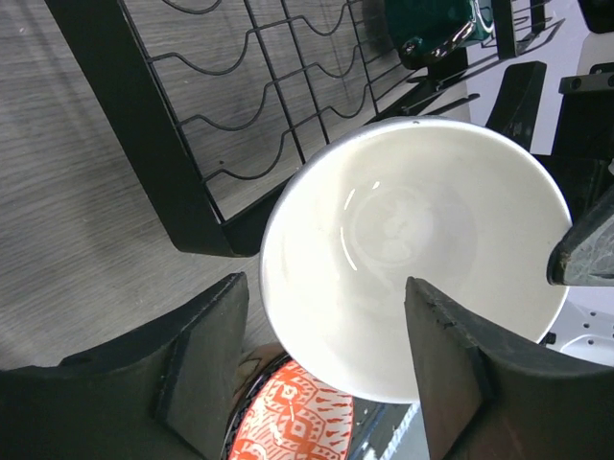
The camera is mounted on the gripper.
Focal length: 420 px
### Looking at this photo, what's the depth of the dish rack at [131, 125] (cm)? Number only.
20

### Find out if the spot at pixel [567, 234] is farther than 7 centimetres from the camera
yes

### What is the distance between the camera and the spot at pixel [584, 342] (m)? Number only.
0.43

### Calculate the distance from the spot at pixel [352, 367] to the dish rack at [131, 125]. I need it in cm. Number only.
15

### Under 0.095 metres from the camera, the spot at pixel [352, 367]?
no

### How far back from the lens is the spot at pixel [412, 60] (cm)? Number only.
40

